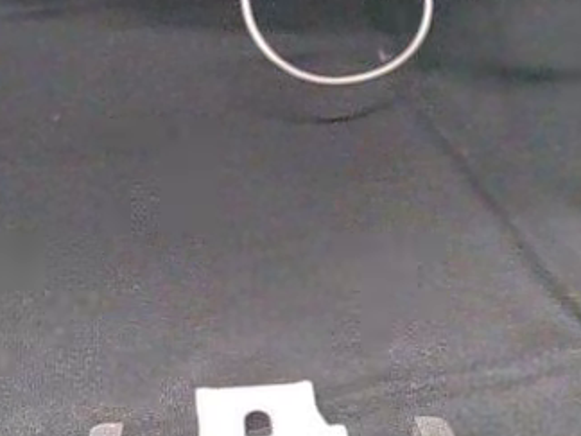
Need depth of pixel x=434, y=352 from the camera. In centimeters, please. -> Approx. 24.0 centimeters
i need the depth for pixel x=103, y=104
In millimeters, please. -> Approx. 319 millimeters
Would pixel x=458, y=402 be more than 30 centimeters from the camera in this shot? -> No
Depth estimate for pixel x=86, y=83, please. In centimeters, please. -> Approx. 33.0 centimeters
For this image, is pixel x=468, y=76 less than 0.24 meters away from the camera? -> No
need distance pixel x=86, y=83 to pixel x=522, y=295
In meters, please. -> Approx. 0.213 meters
